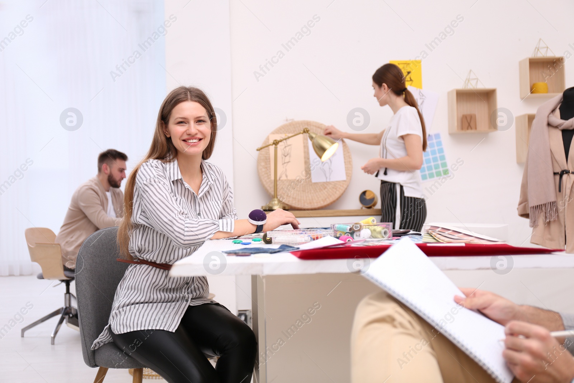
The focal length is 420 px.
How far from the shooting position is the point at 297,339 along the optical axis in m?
1.12

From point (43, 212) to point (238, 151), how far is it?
8.92 feet

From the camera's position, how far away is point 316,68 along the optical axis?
3080mm

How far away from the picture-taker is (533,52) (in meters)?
3.22

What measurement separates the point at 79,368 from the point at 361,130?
233cm

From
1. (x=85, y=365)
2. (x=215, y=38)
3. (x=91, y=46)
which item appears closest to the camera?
(x=85, y=365)

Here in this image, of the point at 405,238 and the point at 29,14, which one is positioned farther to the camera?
the point at 29,14

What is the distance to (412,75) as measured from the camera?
3.16 metres

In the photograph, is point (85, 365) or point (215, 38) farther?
point (215, 38)

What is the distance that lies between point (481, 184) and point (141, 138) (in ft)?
10.6

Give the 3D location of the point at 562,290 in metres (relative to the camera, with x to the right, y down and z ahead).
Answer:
(1.09, 0.39, 1.65)

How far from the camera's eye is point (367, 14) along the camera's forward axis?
312cm

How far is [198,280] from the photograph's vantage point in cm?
132

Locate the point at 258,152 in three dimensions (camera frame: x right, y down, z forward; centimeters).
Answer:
(-21, -28, 300)

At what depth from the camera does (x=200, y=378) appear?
3.46 ft

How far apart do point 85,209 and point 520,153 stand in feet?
10.4

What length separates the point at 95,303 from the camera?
1.27m

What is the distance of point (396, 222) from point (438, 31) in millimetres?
1659

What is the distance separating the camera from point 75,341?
2.58 m

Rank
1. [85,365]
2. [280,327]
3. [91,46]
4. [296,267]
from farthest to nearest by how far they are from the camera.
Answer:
[91,46] > [85,365] > [280,327] > [296,267]

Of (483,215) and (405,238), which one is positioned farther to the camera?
(483,215)

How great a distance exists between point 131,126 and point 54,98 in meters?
0.91

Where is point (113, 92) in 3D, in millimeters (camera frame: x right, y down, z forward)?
(-1763, -1012, 4258)
